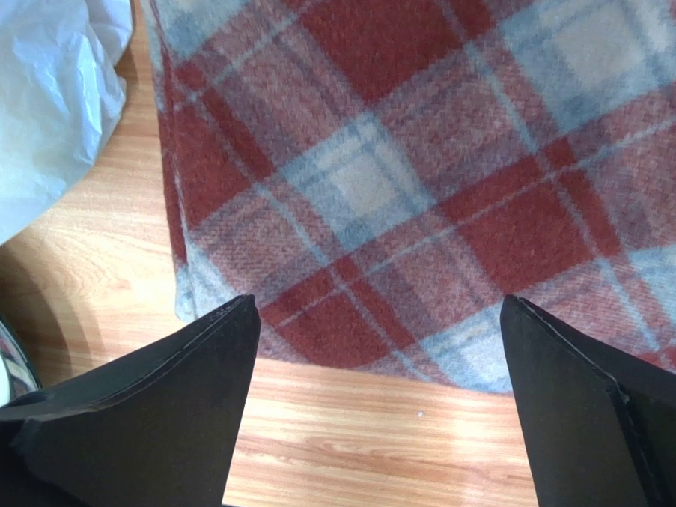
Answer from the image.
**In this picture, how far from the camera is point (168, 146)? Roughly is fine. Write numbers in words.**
Twenty-one centimetres

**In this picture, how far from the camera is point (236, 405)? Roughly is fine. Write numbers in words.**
Thirteen centimetres

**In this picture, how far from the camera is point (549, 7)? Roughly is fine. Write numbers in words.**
Fifteen centimetres

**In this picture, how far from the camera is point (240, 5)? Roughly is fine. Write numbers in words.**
Eighteen centimetres

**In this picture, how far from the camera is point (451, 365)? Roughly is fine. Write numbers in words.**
Twenty-two centimetres

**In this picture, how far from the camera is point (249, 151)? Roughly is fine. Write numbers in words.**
Twenty centimetres

